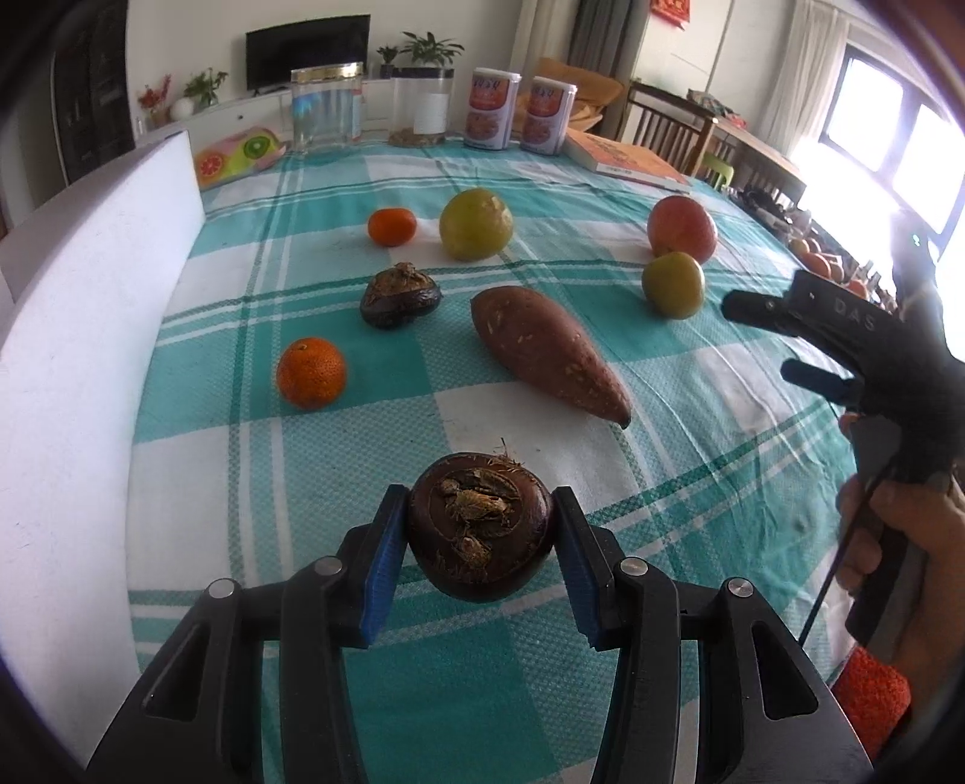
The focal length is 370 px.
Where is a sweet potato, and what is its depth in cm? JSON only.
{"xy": [546, 350], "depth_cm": 16.2}
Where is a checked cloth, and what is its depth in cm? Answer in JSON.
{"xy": [338, 483], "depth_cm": 14.2}
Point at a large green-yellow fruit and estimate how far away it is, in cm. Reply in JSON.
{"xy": [474, 224], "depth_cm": 21.7}
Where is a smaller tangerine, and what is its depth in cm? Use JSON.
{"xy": [392, 227], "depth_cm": 23.2}
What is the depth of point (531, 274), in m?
0.241
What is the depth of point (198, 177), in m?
0.283
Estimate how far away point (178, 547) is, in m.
0.109
